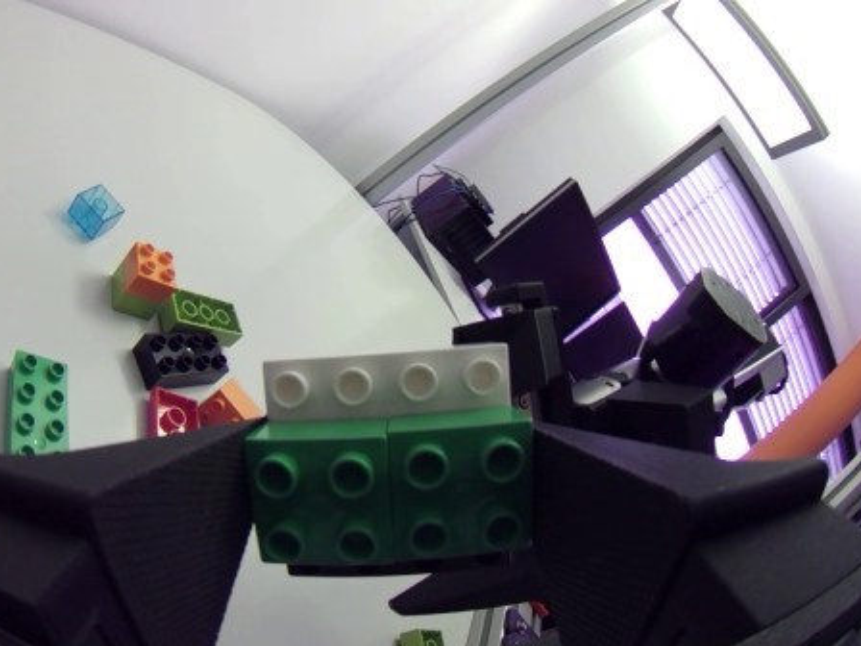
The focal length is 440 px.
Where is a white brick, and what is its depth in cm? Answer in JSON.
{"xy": [393, 381], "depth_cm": 11.2}
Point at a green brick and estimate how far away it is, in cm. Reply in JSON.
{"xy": [400, 479], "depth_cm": 9.7}
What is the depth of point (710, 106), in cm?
180.0
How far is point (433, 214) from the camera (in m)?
1.547
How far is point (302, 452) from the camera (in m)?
0.096
